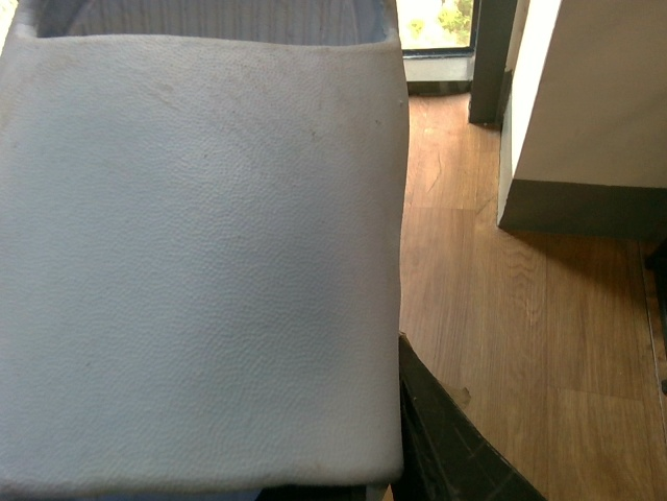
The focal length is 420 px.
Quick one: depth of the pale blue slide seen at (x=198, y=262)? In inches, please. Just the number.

2.4

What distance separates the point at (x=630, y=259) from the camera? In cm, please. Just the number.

59.3

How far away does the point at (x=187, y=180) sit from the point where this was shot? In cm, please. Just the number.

6.2

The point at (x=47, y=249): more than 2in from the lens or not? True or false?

True.

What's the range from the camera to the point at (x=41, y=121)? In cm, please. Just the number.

6.6

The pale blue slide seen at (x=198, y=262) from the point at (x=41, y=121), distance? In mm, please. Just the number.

36

